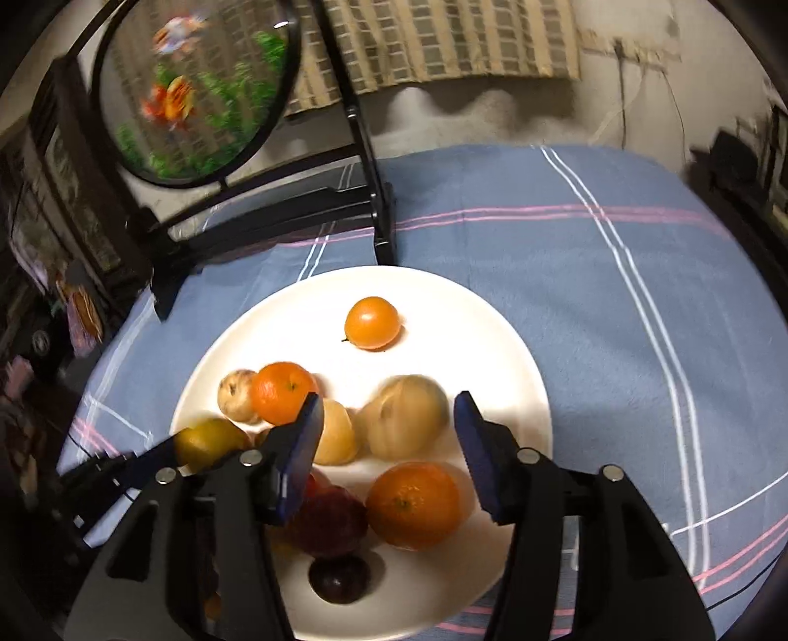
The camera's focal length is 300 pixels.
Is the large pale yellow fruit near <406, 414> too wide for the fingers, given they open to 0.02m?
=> yes
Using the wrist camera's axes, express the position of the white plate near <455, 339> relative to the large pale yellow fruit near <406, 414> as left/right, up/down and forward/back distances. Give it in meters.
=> 0.034m right, 0.035m up, 0.047m forward
